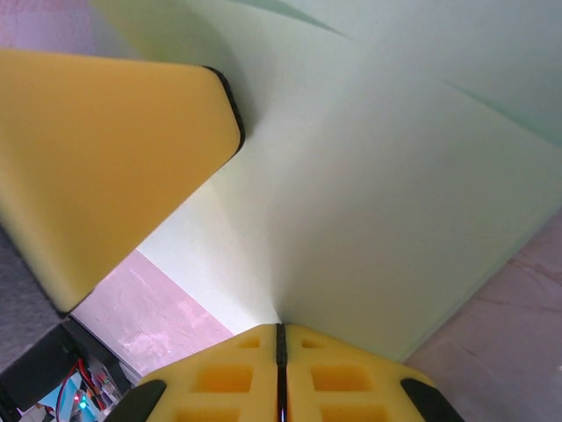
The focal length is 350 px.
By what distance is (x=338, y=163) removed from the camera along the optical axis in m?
0.058

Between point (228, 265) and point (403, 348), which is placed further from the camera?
point (228, 265)

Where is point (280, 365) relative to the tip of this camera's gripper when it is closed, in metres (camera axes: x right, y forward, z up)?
(-0.001, -0.020, 0.003)

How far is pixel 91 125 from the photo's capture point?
44 mm

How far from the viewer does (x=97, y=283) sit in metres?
0.046

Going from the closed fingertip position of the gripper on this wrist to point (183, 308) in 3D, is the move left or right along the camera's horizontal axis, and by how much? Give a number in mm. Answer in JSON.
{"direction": "left", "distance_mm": 38}

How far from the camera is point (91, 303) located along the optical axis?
238mm

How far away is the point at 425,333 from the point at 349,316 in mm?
16

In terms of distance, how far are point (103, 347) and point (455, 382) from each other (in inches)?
11.91

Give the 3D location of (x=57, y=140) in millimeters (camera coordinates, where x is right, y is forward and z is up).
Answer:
(-26, 41, 9)

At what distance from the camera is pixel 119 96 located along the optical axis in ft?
0.154

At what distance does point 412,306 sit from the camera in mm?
63

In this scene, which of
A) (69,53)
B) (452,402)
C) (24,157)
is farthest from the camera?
(69,53)

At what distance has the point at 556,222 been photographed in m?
0.042

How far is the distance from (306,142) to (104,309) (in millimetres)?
212

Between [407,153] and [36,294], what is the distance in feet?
0.174

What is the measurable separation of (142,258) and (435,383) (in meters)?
0.109

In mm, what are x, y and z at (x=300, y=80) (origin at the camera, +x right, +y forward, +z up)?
(4, 55, 21)

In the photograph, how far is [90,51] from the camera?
89 millimetres

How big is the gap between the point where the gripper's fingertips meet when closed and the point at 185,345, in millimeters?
77

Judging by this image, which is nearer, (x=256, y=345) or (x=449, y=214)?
(x=449, y=214)

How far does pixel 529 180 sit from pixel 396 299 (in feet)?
0.103

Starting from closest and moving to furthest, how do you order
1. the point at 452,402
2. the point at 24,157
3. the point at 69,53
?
the point at 24,157
the point at 452,402
the point at 69,53

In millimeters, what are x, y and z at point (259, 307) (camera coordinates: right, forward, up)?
(-5, 97, -27)

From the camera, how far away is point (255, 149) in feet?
0.226

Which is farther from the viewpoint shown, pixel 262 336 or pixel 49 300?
pixel 262 336

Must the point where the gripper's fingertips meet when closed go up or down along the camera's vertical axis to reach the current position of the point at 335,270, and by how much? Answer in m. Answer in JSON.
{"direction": "up", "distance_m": 0.023}
